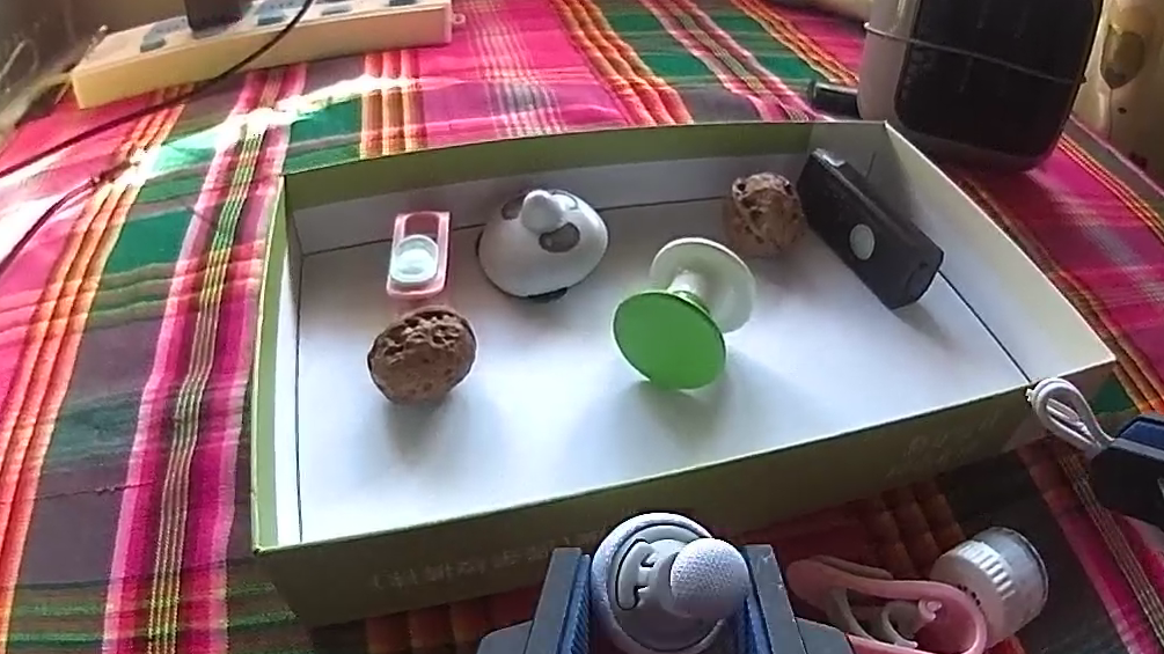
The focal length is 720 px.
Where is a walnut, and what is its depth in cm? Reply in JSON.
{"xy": [424, 354], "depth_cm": 17.7}
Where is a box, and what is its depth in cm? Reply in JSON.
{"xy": [379, 506], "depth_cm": 16.9}
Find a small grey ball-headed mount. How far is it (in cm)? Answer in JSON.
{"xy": [668, 583], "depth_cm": 10.7}
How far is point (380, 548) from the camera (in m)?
0.129
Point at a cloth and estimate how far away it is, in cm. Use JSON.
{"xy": [70, 500], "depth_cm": 15.4}
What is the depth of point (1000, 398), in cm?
17.4
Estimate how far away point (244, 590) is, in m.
0.149
